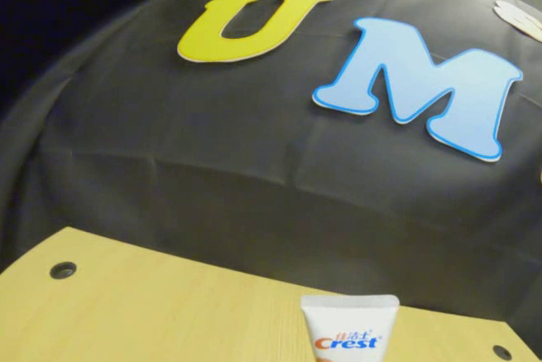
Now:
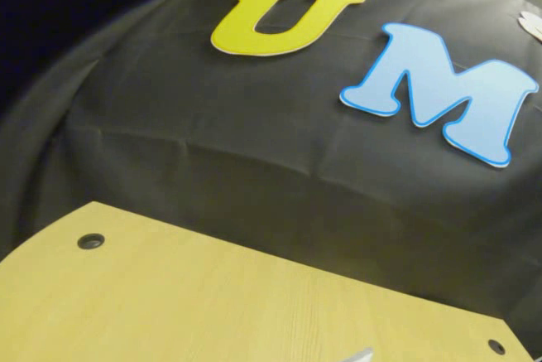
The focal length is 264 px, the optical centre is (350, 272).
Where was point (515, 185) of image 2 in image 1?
[508, 179]
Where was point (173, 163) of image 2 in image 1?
[143, 181]
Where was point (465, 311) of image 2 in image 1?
[465, 316]
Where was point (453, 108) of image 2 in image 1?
[436, 102]
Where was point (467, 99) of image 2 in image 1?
[450, 91]
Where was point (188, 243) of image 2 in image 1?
[163, 265]
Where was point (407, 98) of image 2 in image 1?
[385, 94]
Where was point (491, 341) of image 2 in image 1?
[495, 347]
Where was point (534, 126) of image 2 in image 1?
[522, 116]
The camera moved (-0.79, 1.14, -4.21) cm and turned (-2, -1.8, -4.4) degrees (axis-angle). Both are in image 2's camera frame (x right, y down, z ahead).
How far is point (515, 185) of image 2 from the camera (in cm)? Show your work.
Match in image 1: (508, 179)
Lens distortion: too large to triangulate
Depth ≈ 47.9 cm
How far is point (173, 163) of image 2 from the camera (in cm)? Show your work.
Match in image 1: (143, 181)
Lens distortion: too large to triangulate
Depth ≈ 42.9 cm
